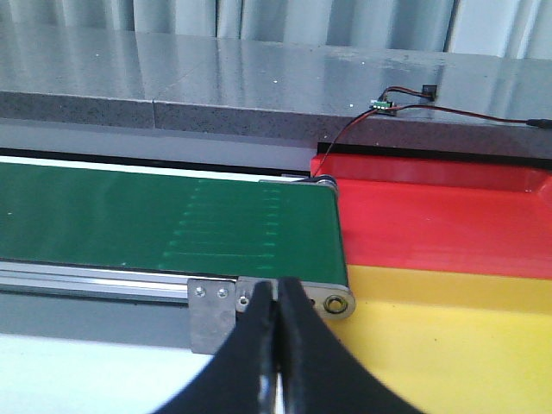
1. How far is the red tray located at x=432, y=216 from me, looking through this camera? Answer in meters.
It's roughly 0.511 m from the lens.
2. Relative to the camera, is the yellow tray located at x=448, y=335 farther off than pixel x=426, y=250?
no
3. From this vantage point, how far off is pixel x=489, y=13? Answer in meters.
Around 1.054 m.
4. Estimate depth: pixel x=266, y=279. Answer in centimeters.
I'd say 28.8 cm.
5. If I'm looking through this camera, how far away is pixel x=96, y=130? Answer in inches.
23.2 in or so.
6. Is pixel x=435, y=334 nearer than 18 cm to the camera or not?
no
